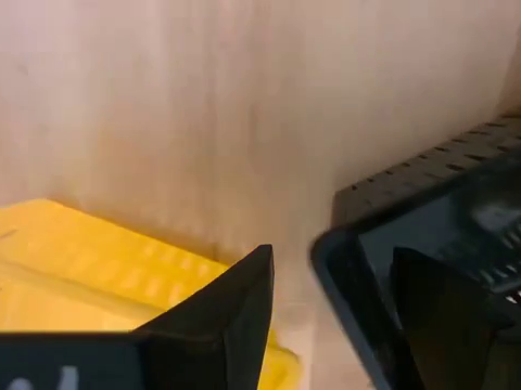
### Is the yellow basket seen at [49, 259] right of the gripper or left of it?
Pretty sure it's left.

